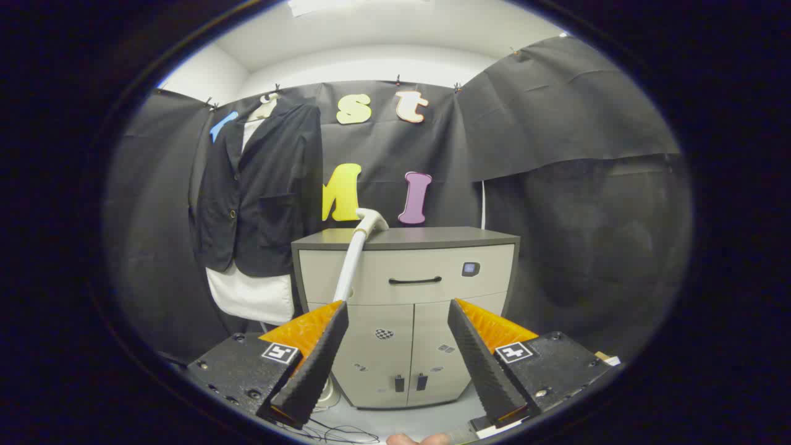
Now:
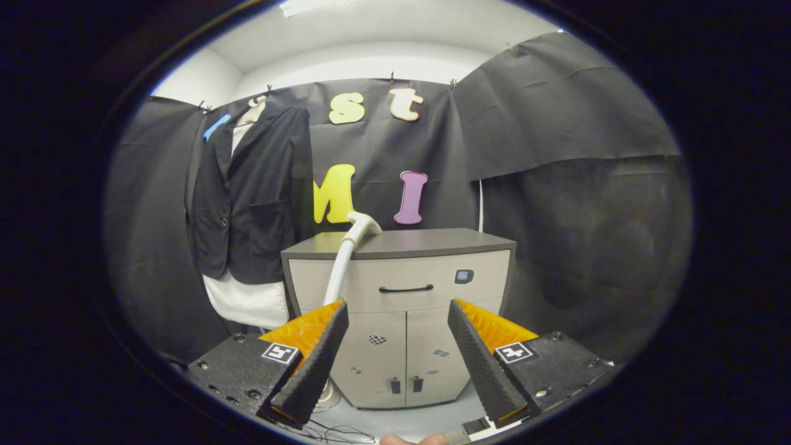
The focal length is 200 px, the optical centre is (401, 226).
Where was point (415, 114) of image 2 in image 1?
[420, 116]
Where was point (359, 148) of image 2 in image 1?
[366, 148]
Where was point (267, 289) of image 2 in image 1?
[273, 282]
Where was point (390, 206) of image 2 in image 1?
[394, 206]
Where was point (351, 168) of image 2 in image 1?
[357, 167]
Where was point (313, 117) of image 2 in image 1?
[322, 115]
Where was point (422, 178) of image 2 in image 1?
[427, 178]
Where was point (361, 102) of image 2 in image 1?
[368, 104]
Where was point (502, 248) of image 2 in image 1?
[506, 242]
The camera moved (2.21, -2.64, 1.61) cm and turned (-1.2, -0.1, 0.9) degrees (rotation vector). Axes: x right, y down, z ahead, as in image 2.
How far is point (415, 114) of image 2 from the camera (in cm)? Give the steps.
Same point in image 1: (420, 116)
Lens distortion: too large to triangulate
Depth by eye ≈ 95.5 cm
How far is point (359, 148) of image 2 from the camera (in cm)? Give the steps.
Same point in image 1: (366, 148)
Lens distortion: too large to triangulate
Depth by eye ≈ 94.2 cm
